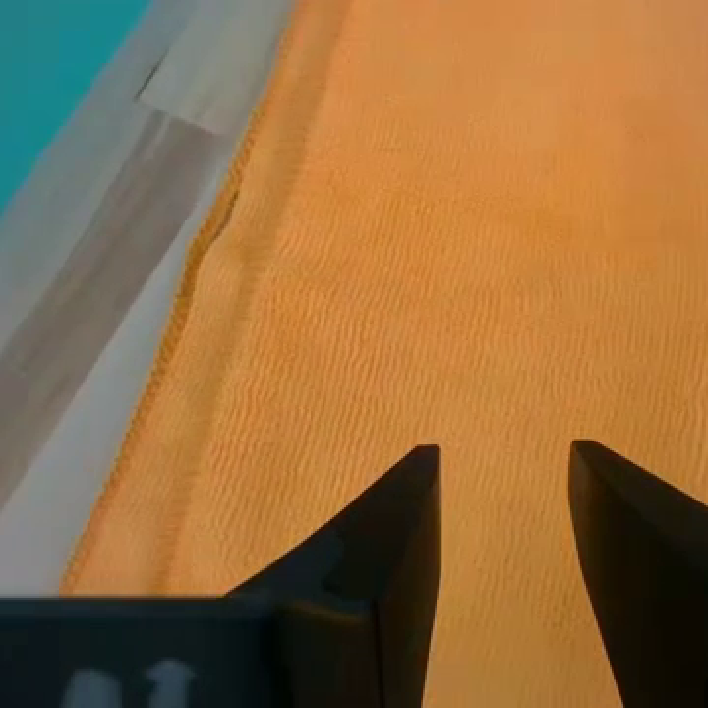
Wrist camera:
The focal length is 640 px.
Prompt: Shift needed to aim at the orange towel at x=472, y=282, excluding any forward motion?
Response: Left 2 mm; up 14 mm.

